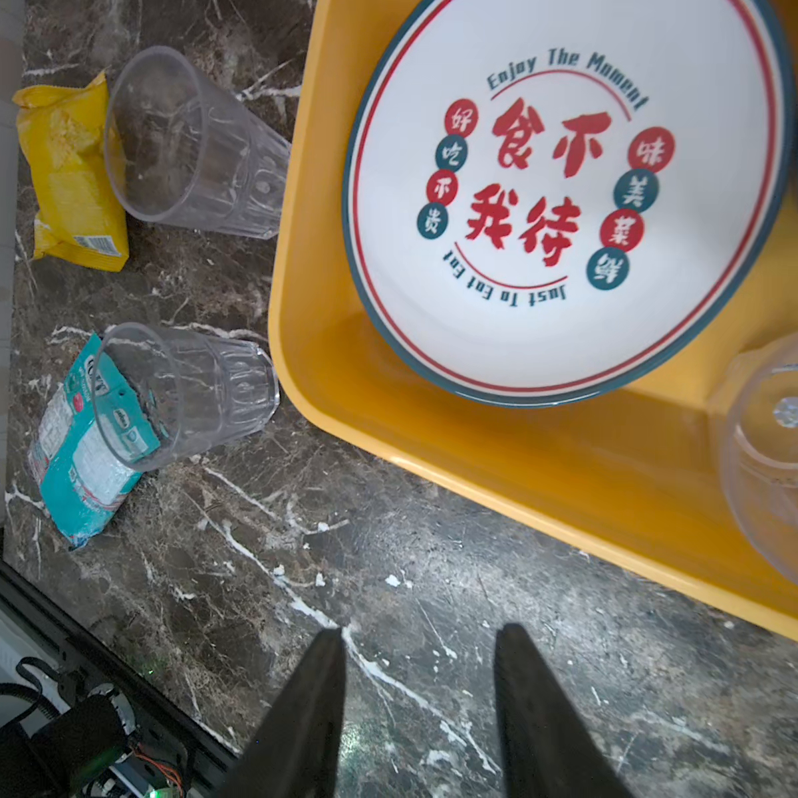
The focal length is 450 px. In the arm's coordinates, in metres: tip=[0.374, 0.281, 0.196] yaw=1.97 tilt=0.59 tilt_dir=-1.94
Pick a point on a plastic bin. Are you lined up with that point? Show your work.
Plastic bin: at (600, 469)
Going straight down, the gripper lands at: (526, 504)
Error right in the picture ~ 0.026 m
Error up in the picture ~ 0.004 m
Picture right, in the arm's axes = (cos(yaw), sin(yaw)) = (cos(1.97), sin(1.97)) = (-0.389, 0.921)
Picture up, in the arm's axes = (-sin(yaw), cos(yaw)) = (-0.921, -0.389)
Move = error right * picture right + error up * picture up = 0.026 * (-0.389, 0.921) + 0.004 * (-0.921, -0.389) = (-0.014, 0.022) m
Goal = tip + move = (0.374, 0.281) + (-0.014, 0.022) = (0.360, 0.303) m
Length of the move = sqrt((-0.014)**2 + 0.022**2) = 0.026 m
Lined up (within 0.02 m)? 0.026 >= 0.02, so no
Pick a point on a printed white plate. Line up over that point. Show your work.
Printed white plate: at (569, 153)
Going straight down, the gripper lands at: (526, 504)
Error right in the picture ~ 0.011 m
Error up in the picture ~ 0.149 m
Picture right, in the arm's axes = (cos(yaw), sin(yaw)) = (cos(1.97), sin(1.97)) = (-0.389, 0.921)
Picture up, in the arm's axes = (-sin(yaw), cos(yaw)) = (-0.921, -0.389)
Move = error right * picture right + error up * picture up = 0.011 * (-0.389, 0.921) + 0.149 * (-0.921, -0.389) = (-0.142, -0.048) m
Goal = tip + move = (0.374, 0.281) + (-0.142, -0.048) = (0.232, 0.233) m
Length of the move = sqrt((-0.142)**2 + (-0.048)**2) = 0.150 m
Lined up already (within 0.02 m)? 0.150 >= 0.02, so no
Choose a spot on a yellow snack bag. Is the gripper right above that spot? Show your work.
Yellow snack bag: at (82, 228)
Going straight down, the gripper lands at: (526, 504)
Error right in the picture ~ -0.378 m
Error up in the picture ~ 0.164 m
Picture right, in the arm's axes = (cos(yaw), sin(yaw)) = (cos(1.97), sin(1.97)) = (-0.389, 0.921)
Picture up, in the arm's axes = (-sin(yaw), cos(yaw)) = (-0.921, -0.389)
Move = error right * picture right + error up * picture up = -0.378 * (-0.389, 0.921) + 0.164 * (-0.921, -0.389) = (-0.004, -0.412) m
Goal = tip + move = (0.374, 0.281) + (-0.004, -0.412) = (0.370, -0.131) m
Length of the move = sqrt((-0.004)**2 + (-0.412)**2) = 0.412 m
Lined up (within 0.02 m)? 0.412 >= 0.02, so no
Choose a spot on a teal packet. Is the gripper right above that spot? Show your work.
Teal packet: at (82, 475)
Going straight down, the gripper lands at: (526, 504)
Error right in the picture ~ -0.409 m
Error up in the picture ~ -0.037 m, after correcting for the viewing angle (in raw pixels, the point is above the landing spot)
Picture right, in the arm's axes = (cos(yaw), sin(yaw)) = (cos(1.97), sin(1.97)) = (-0.389, 0.921)
Picture up, in the arm's axes = (-sin(yaw), cos(yaw)) = (-0.921, -0.389)
Move = error right * picture right + error up * picture up = -0.409 * (-0.389, 0.921) + (-0.037) * (-0.921, -0.389) = (0.193, -0.362) m
Goal = tip + move = (0.374, 0.281) + (0.193, -0.362) = (0.567, -0.081) m
Length of the move = sqrt(0.193**2 + (-0.362)**2) = 0.410 m
Lined up (within 0.02 m)? 0.410 >= 0.02, so no
